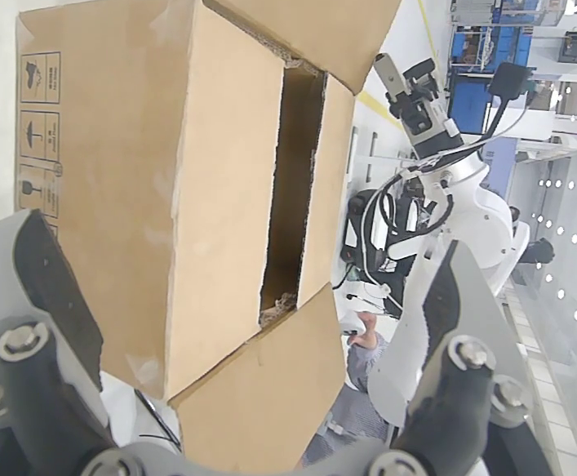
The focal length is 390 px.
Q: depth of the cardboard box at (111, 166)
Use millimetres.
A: 228 mm.
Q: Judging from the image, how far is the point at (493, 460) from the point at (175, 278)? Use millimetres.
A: 174 mm.
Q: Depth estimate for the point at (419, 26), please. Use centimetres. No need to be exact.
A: 453 cm.
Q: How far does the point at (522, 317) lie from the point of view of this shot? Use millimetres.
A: 7770 mm.
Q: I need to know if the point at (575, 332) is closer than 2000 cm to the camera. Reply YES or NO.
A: YES.
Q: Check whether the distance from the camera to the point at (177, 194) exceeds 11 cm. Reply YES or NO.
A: YES.
